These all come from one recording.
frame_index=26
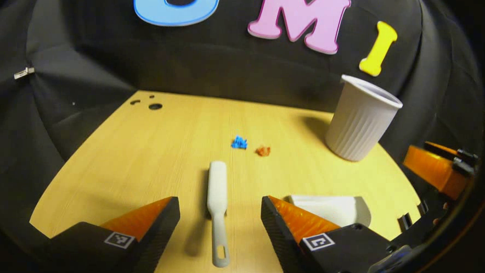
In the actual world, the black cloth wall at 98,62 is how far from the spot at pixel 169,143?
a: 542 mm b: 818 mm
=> a: 542 mm
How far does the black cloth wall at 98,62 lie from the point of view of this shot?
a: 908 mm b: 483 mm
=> b: 483 mm
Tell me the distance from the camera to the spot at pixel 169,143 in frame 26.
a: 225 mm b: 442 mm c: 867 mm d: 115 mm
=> b: 442 mm
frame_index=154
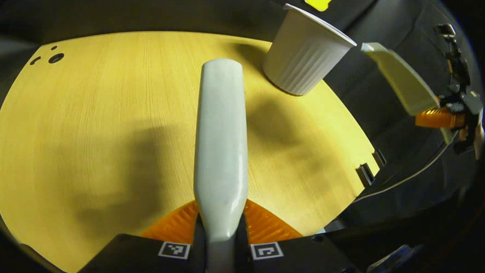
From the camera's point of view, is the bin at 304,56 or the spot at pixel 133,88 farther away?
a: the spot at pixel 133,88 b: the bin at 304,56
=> b: the bin at 304,56
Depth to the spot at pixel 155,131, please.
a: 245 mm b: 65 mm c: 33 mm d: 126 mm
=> a: 245 mm
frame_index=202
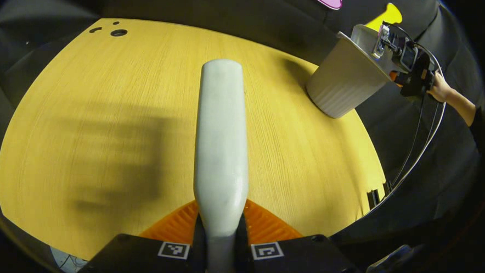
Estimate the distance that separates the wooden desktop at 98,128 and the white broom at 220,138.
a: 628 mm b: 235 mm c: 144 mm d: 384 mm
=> b: 235 mm
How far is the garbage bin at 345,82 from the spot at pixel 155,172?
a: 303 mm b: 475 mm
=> b: 475 mm
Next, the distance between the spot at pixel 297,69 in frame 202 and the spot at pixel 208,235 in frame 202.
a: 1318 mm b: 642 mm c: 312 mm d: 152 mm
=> b: 642 mm
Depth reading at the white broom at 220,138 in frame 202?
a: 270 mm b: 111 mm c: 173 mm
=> b: 111 mm
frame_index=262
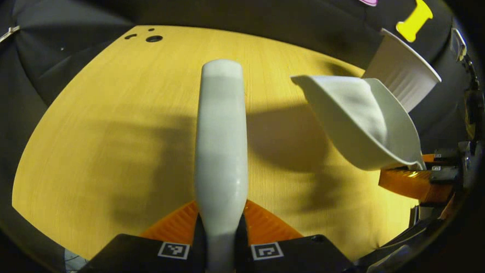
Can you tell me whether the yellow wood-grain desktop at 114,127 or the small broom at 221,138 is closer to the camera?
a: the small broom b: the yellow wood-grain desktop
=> a: the small broom
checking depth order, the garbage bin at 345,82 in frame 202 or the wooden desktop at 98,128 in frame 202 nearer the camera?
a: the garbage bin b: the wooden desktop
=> b: the wooden desktop
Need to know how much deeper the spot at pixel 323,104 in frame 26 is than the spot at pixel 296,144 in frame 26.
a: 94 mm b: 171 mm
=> b: 171 mm
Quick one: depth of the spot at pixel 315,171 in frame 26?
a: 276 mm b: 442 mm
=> b: 442 mm
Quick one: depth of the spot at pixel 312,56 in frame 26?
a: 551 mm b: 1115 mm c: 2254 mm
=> a: 551 mm
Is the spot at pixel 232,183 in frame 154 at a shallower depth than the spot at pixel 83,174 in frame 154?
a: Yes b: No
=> a: Yes
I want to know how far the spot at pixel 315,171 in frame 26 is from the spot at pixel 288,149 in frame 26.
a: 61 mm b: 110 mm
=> b: 110 mm
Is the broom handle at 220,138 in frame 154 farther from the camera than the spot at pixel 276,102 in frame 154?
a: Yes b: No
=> b: No
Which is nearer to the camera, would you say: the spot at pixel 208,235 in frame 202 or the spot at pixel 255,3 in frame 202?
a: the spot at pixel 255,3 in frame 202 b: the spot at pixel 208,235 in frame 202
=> b: the spot at pixel 208,235 in frame 202
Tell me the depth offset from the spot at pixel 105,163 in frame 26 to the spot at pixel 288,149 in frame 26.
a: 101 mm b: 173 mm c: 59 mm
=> b: 173 mm
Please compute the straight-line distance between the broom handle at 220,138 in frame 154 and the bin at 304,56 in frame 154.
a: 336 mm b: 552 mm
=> a: 336 mm
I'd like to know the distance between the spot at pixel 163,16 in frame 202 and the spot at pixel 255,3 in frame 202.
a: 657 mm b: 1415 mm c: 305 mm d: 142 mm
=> c: 305 mm
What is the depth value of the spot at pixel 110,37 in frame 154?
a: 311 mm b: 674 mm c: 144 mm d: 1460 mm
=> a: 311 mm
